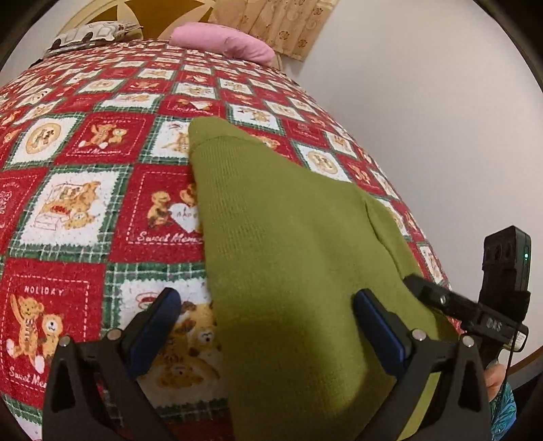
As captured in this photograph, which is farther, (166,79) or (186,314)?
(166,79)

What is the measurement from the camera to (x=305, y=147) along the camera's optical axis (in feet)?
0.931

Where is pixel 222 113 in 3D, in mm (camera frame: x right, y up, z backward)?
(-58, 158, -244)

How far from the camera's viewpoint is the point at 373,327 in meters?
0.083

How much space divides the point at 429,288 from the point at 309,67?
5.683 ft

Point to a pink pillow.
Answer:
[223, 44]

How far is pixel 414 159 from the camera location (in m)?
1.012

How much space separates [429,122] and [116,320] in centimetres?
151.0

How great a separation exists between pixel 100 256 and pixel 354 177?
321 mm

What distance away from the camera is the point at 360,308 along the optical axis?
0.099m

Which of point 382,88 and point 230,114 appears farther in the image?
point 382,88

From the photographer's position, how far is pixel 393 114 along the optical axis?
106.8 cm

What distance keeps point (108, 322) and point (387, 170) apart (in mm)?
1530

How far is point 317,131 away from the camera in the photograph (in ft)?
1.130

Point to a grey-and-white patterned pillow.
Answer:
(88, 34)

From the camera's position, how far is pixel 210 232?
110 millimetres

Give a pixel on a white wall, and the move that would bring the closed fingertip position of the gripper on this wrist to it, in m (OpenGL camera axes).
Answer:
[424, 118], offset (0.992, 0.740, -0.746)

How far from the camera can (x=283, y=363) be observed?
3.04 inches

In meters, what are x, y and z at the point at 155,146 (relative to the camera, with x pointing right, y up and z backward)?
(-0.102, 0.079, -0.163)

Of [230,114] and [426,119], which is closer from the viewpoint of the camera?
[230,114]

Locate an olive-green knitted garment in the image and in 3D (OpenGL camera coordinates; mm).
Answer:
(288, 237), at (12, -3, -110)
